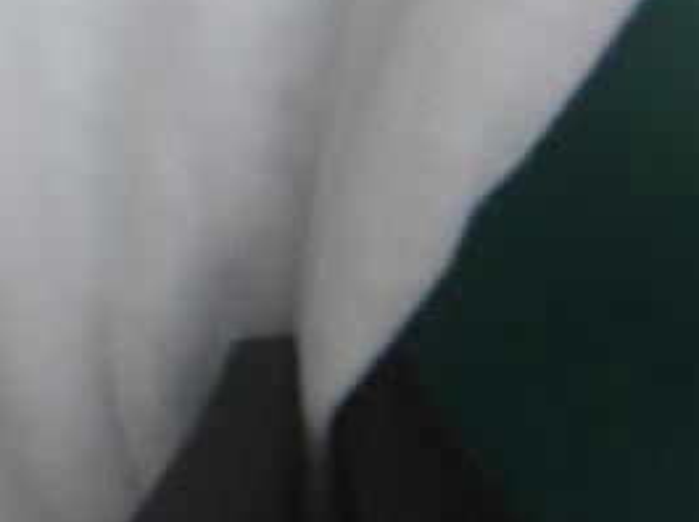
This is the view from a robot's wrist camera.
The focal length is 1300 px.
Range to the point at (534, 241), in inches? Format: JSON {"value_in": 4.8}
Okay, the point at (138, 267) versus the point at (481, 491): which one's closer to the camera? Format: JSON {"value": "point at (481, 491)"}
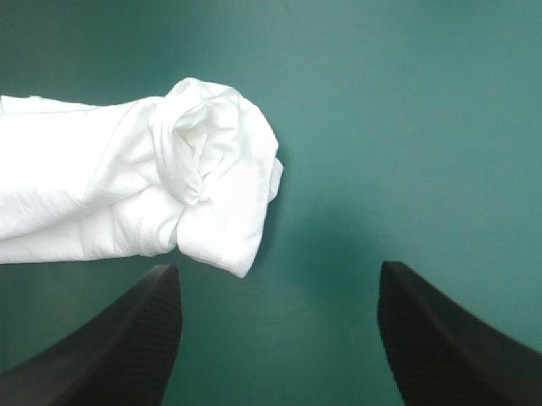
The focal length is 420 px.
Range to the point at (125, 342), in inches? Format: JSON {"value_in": 3.3}
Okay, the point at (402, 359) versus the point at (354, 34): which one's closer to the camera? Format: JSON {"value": "point at (402, 359)"}
